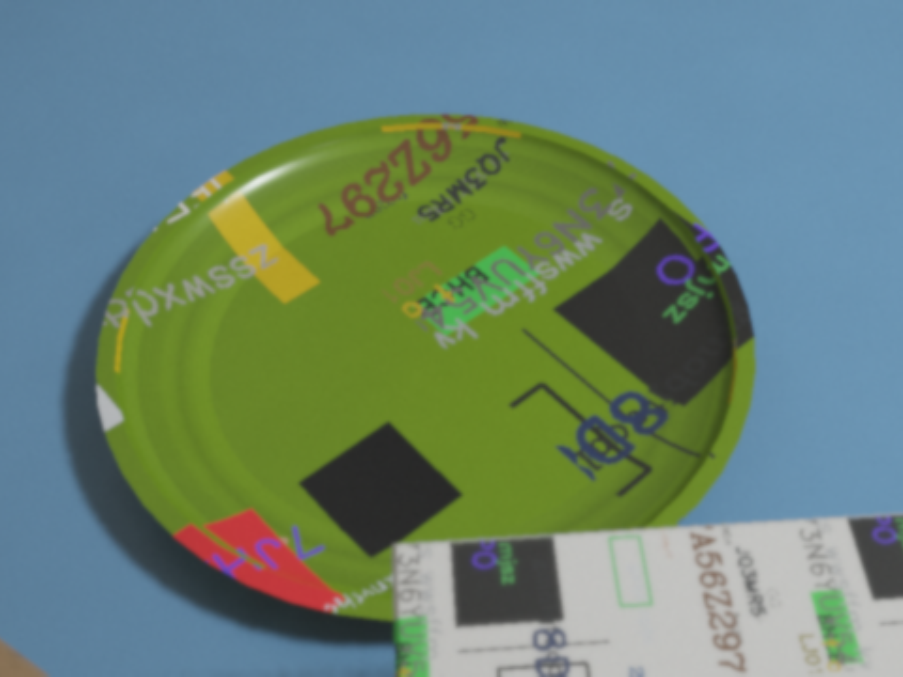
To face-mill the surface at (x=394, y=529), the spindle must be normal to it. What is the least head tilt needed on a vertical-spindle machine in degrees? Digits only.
1

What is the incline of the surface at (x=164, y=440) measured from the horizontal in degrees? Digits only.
26

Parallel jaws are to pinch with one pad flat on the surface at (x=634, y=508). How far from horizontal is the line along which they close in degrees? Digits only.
63

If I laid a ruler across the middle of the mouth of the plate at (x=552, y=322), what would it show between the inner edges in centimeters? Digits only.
14.7

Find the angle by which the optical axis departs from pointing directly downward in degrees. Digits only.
40

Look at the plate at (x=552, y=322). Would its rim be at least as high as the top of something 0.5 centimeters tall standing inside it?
yes

